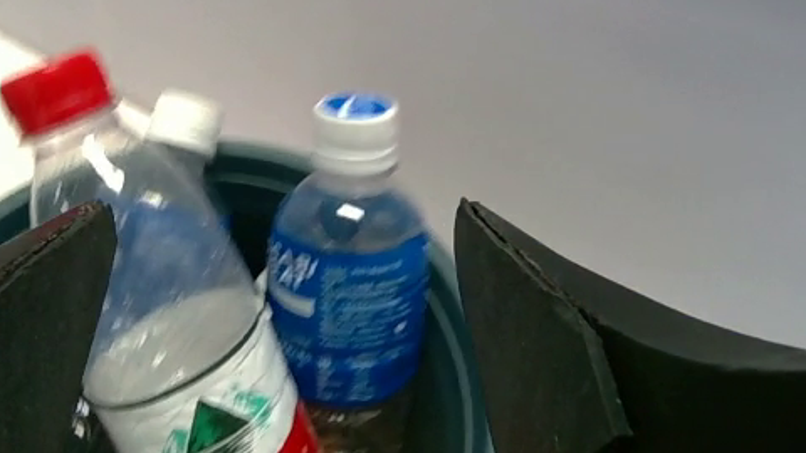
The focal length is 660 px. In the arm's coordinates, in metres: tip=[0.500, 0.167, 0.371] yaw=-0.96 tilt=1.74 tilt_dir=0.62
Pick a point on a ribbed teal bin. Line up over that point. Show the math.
Ribbed teal bin: pixel (447, 452)
Going straight down, the gripper lands at: (268, 406)
Offset right in the picture ≈ 0.068 m
Offset up in the picture ≈ 0.007 m (as if seen from straight overhead; perspective puts the point's pixel below the landing spot)
Picture right, in the arm's axes = (cos(yaw), sin(yaw)) = (cos(-0.96), sin(-0.96)) = (0.574, -0.819)
Picture up, in the arm's axes = (-sin(yaw), cos(yaw)) = (0.819, 0.574)
Move = offset right * picture right + offset up * picture up = 0.068 * (0.574, -0.819) + 0.007 * (0.819, 0.574) = (0.045, -0.052) m
Goal = tip + move = (0.500, 0.167) + (0.045, -0.052) = (0.545, 0.115) m
Length of the move = sqrt(0.045^2 + (-0.052)^2) = 0.069 m
Already lined up (within 0.02 m)? 0.069 >= 0.02, so no
